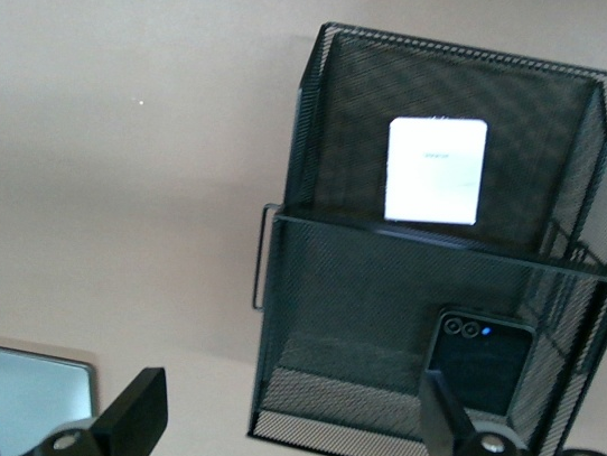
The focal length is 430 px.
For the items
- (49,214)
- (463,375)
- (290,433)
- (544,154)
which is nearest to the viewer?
(463,375)

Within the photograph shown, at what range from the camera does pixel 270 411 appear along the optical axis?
0.387 m

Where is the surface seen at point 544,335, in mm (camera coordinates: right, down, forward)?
(218, 97, 379)

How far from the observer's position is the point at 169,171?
0.468 metres

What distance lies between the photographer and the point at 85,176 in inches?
19.13

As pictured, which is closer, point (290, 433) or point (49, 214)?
point (290, 433)

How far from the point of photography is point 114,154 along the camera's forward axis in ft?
1.549

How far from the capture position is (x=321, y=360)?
48.3cm

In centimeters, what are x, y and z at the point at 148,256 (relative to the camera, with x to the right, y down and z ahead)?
(-17.7, 3.2, 50.4)

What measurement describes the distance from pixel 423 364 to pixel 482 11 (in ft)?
1.019

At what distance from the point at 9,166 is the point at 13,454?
0.412m

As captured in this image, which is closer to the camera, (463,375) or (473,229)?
(463,375)

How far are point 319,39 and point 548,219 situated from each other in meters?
0.284

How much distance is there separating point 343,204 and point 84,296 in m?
0.335

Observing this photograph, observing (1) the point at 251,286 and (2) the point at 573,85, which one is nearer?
(2) the point at 573,85

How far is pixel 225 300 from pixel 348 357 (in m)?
0.156

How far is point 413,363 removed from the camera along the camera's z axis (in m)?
0.487

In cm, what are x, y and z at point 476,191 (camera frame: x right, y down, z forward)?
(13.8, -2.9, 33.7)

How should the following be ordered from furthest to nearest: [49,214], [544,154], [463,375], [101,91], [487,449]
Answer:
[49,214]
[101,91]
[544,154]
[463,375]
[487,449]

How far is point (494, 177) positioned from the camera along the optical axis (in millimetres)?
415

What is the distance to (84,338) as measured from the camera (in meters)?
0.556

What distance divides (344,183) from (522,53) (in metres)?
0.203

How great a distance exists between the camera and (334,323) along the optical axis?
488 millimetres
